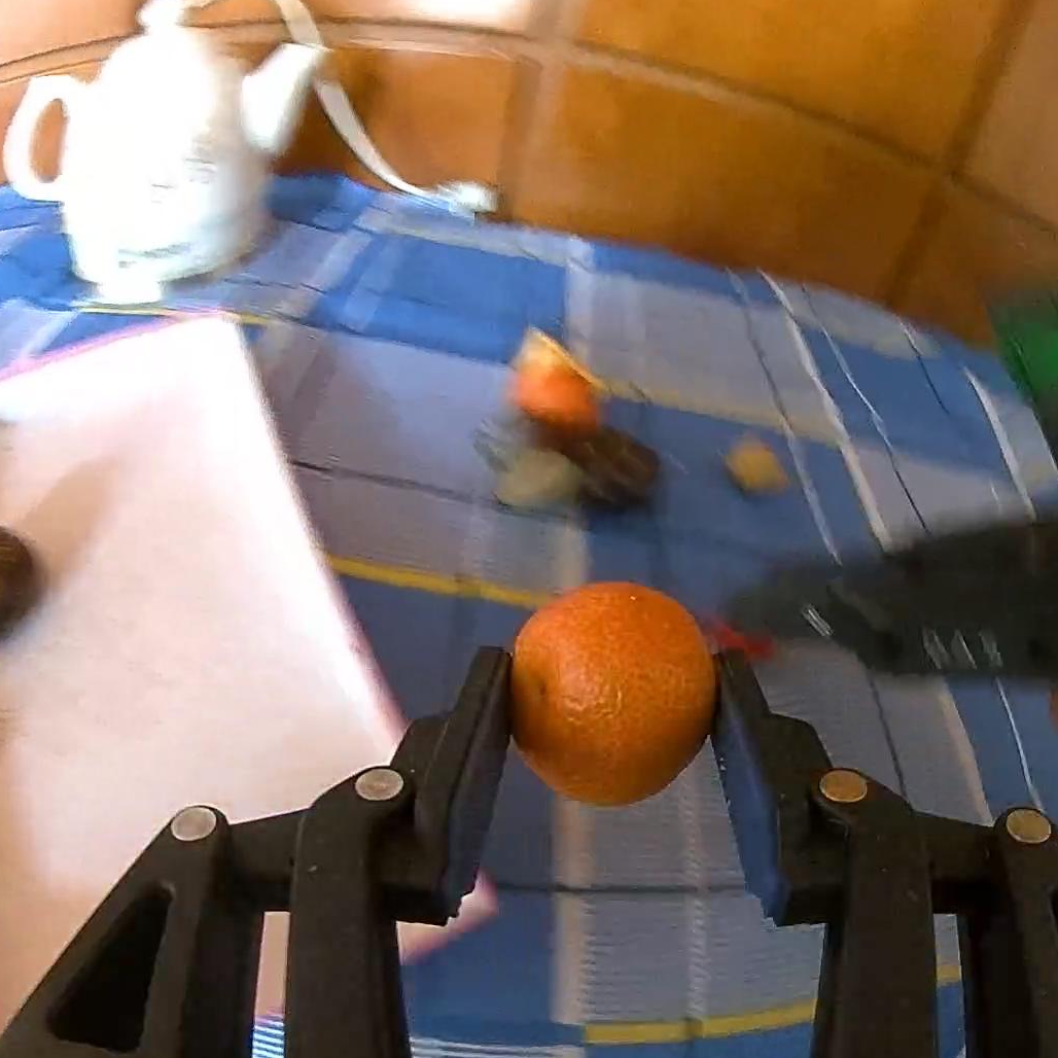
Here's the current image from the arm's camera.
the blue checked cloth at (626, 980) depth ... 5.8in
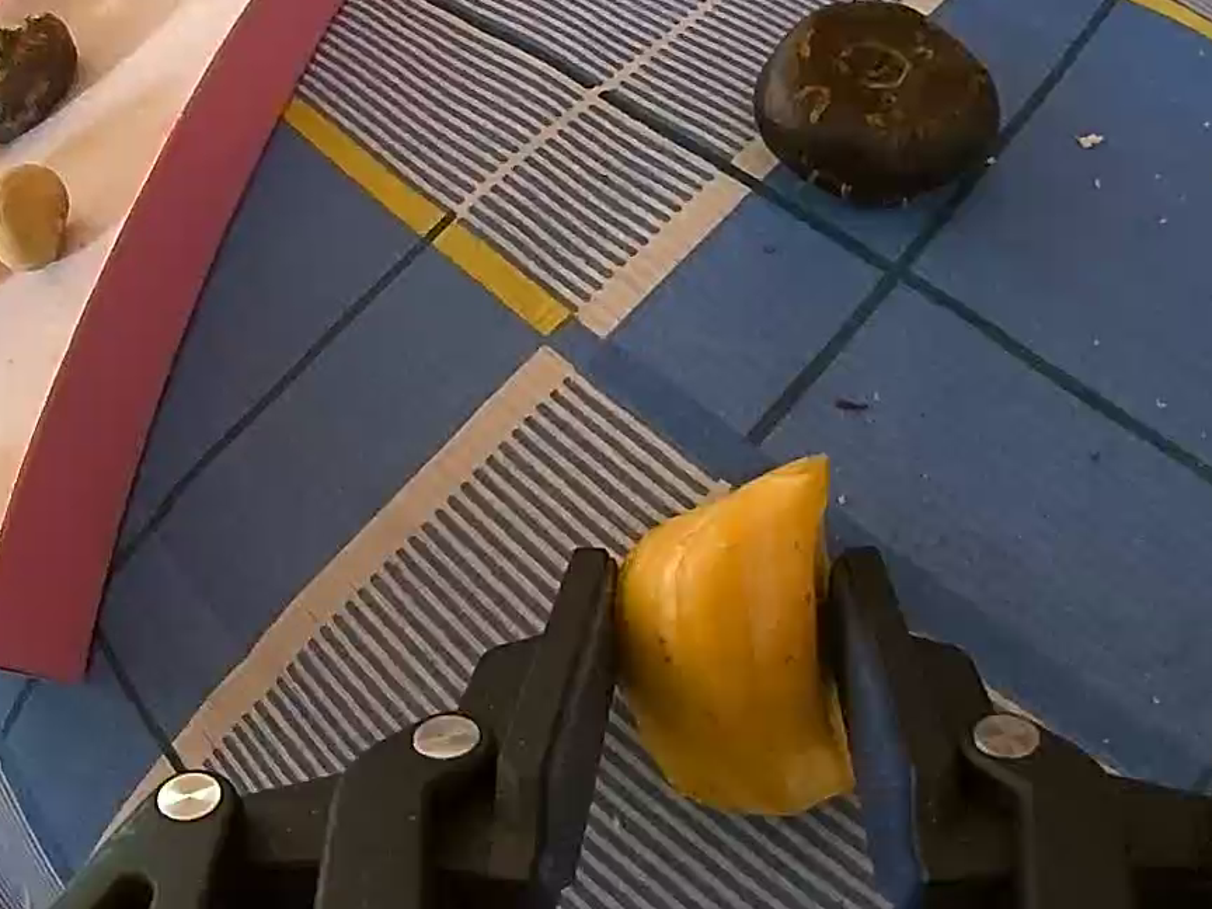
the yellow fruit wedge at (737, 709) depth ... 4.0in
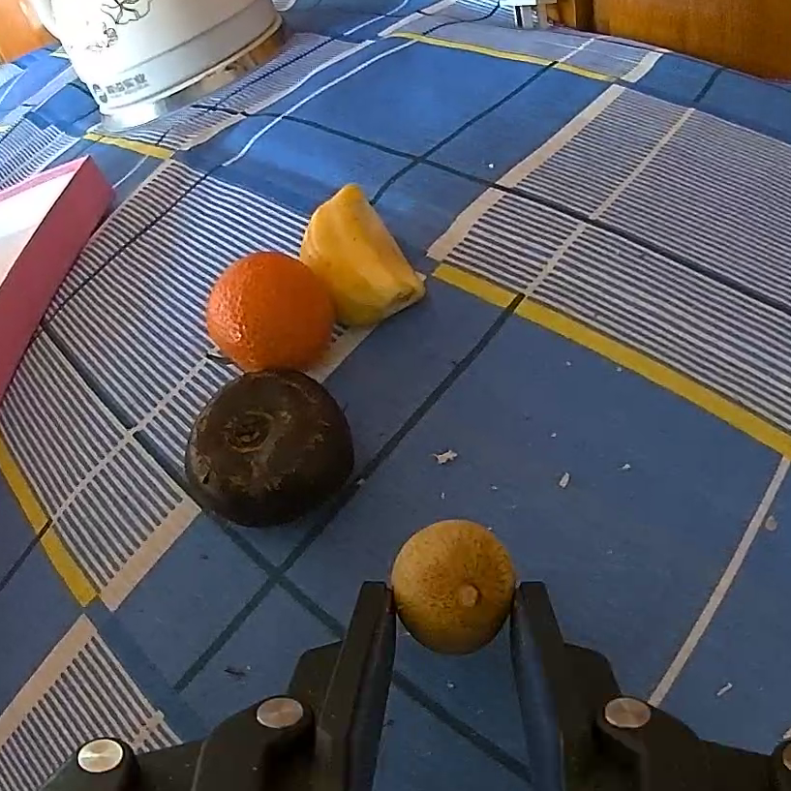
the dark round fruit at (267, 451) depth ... 5.7in
